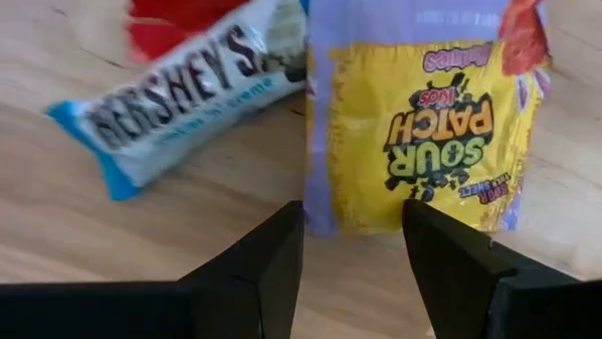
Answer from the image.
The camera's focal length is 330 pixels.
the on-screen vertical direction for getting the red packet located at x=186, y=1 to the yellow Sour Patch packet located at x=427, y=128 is down
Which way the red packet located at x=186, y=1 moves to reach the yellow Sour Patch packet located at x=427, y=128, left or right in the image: right.
